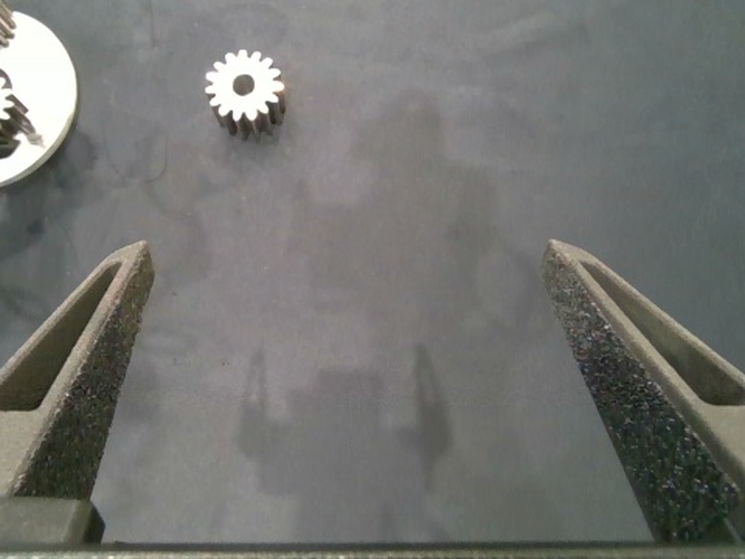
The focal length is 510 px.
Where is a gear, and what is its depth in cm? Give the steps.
Position in the image: (247, 87)
Opposite edges: (234, 55), (259, 135)
Span in the image = √((259 - 234)² + (135 - 55)²) = 84 px
Actual span ≈ 5.2 cm
Depth = focal length · actual span / span in the image = 510 · 5.2 / 84 = 31.6 cm
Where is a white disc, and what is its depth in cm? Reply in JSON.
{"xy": [36, 62], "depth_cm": 36.7}
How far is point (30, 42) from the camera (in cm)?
37.0
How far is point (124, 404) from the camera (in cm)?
32.9
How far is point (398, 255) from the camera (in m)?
0.33
